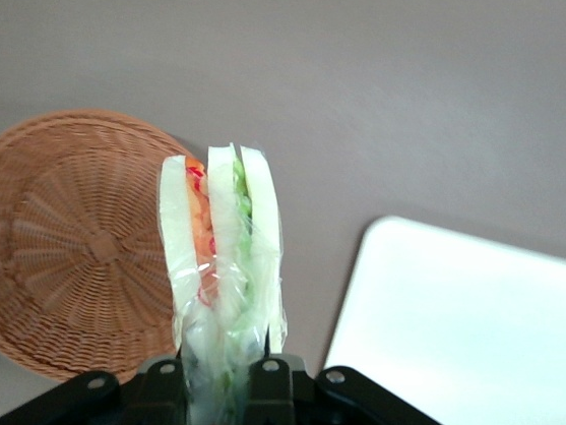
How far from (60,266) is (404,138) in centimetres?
42.0

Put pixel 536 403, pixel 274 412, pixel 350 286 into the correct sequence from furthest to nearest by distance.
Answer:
pixel 536 403 → pixel 350 286 → pixel 274 412

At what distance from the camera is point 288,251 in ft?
1.541

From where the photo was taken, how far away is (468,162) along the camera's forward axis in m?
0.463

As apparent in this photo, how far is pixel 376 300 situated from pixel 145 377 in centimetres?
40.4

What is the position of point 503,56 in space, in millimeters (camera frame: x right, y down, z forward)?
(250, -177, 445)

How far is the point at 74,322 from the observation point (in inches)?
17.86

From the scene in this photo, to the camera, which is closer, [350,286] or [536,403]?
[350,286]

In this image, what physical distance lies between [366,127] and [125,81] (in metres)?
0.274

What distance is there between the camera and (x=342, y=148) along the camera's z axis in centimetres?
45.3

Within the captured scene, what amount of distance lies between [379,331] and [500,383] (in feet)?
0.574

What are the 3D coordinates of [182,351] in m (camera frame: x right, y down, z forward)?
(-0.033, 0.045, 0.128)

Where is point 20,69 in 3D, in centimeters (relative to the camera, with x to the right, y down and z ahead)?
(-28.7, -15.6, 42.1)

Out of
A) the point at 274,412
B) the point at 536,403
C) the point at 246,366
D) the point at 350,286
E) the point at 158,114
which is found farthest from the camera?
the point at 536,403

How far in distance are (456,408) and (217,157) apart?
0.496m

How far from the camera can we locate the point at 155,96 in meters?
0.432

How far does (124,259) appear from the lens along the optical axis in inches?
17.51

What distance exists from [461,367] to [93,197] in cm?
48.9

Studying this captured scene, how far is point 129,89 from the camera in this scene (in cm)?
43.0

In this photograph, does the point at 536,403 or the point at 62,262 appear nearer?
the point at 62,262

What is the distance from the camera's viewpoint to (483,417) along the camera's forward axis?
51.4cm

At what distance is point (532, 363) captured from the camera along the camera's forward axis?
0.506 m

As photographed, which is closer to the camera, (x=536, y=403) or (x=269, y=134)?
(x=269, y=134)
